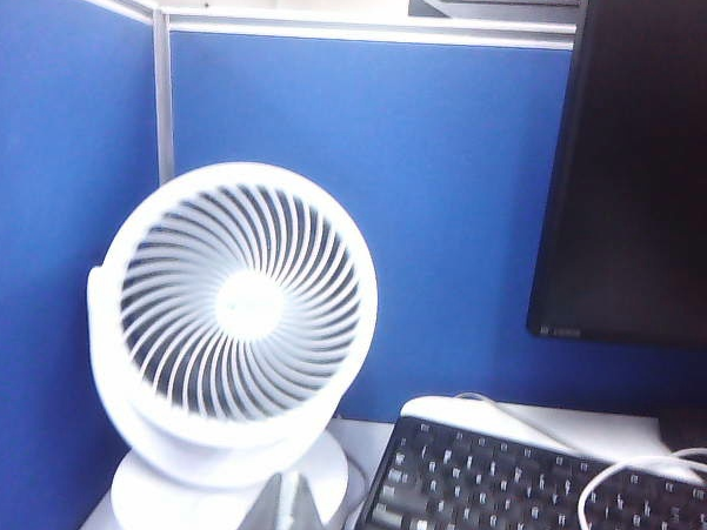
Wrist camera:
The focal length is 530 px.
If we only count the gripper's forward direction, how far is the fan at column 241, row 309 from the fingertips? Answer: Approx. 23.6 cm.
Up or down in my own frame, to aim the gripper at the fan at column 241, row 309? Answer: It's down in the gripper's frame.
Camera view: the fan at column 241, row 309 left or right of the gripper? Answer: Easy: left.
